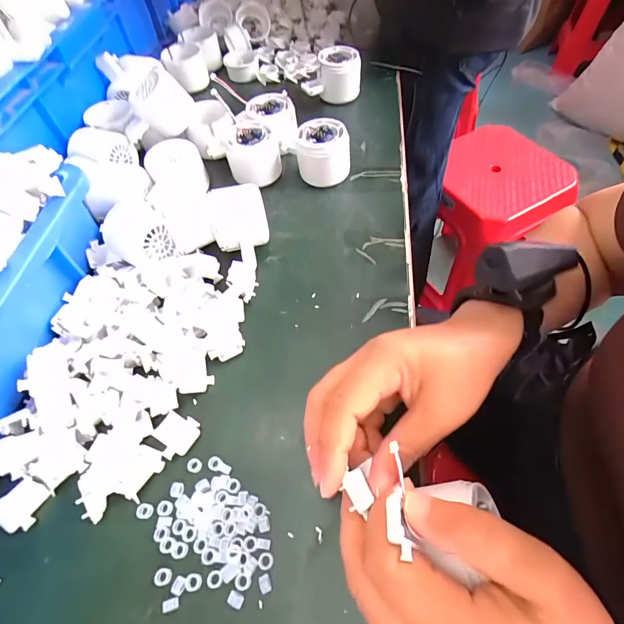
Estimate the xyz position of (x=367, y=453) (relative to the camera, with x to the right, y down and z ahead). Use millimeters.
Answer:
(35, 87, 232)

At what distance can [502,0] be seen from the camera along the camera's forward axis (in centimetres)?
49.2

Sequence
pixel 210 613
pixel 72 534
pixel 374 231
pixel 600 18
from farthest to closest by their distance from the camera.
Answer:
pixel 600 18
pixel 374 231
pixel 72 534
pixel 210 613

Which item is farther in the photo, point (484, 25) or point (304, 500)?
point (484, 25)

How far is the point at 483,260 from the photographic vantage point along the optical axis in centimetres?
23.9

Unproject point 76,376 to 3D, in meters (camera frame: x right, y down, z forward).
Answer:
(-0.183, 0.049, 0.305)

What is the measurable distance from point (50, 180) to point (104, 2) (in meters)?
0.324

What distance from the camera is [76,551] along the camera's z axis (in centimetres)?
25.8

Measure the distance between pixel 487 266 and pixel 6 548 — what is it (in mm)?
364

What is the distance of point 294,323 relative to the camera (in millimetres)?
332

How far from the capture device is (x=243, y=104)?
0.452 metres

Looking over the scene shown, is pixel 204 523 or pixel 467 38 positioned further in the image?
pixel 467 38

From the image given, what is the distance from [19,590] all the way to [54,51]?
478 millimetres

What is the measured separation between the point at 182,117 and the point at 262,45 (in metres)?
0.274

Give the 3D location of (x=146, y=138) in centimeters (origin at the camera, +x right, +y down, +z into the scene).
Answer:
(-19.9, -21.0, 45.6)

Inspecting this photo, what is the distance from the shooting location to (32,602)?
9.70 inches

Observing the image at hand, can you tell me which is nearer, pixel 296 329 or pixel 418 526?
pixel 418 526

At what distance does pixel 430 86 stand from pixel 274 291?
49.9 centimetres

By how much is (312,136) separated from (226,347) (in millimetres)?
239

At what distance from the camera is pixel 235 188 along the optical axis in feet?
1.166

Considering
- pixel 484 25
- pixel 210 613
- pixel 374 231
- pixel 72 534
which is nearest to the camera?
pixel 210 613

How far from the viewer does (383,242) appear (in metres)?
0.369

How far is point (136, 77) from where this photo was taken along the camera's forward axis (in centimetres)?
48.6
